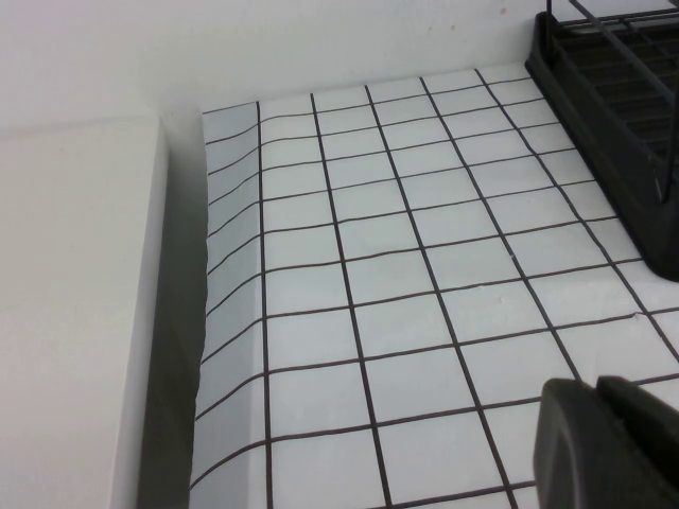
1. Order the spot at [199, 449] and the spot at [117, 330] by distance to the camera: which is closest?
spot at [199, 449]
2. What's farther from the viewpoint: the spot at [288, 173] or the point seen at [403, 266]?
spot at [288, 173]
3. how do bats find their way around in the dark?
most bats use echolocation, making high-pitched sounds and listening for the echoes.
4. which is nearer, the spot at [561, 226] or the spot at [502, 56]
spot at [561, 226]
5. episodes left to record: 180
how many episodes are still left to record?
180 episodes
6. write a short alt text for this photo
a white surface marked with a grid of black lines, with black objects along the right side.
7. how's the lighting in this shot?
bright and fairly even
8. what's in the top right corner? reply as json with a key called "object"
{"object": "black slatted rack or basket"}
